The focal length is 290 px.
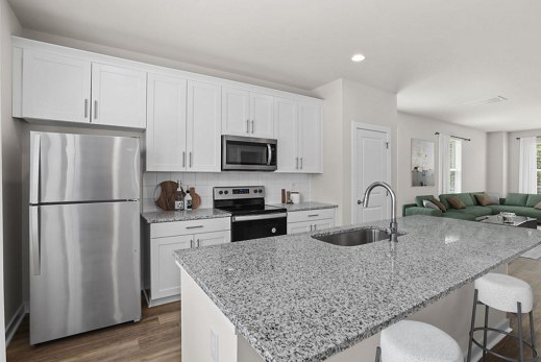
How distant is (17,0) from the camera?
2.32 meters

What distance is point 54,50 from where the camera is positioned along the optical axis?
258 cm

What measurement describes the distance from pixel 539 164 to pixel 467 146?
217 centimetres

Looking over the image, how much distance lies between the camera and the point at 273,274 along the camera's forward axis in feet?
3.89

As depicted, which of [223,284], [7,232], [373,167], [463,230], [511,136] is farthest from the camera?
[511,136]

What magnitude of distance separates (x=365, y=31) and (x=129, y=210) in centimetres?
260

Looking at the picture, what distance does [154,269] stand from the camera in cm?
283

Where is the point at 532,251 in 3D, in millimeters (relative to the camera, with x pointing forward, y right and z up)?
(4453, 4184, -1133)

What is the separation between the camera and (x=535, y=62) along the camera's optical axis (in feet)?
10.4

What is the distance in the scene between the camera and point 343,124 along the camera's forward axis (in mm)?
3867

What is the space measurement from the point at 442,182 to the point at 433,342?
6778 mm

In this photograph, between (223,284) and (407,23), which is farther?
(407,23)

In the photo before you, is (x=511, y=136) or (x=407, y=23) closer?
(x=407, y=23)

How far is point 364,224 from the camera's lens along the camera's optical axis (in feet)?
7.45

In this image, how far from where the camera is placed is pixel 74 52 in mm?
2642

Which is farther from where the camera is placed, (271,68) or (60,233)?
(271,68)

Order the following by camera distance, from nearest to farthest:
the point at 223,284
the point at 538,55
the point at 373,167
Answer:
the point at 223,284, the point at 538,55, the point at 373,167

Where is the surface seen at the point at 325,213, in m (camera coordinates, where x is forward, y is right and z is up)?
(3.83, 0.74, -0.43)

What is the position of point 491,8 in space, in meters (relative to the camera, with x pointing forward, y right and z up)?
(2.19, 1.72, 1.34)

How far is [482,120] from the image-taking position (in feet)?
21.5

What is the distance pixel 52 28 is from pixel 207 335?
301 cm

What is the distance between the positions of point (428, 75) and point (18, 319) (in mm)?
5001

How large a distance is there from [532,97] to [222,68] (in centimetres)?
497
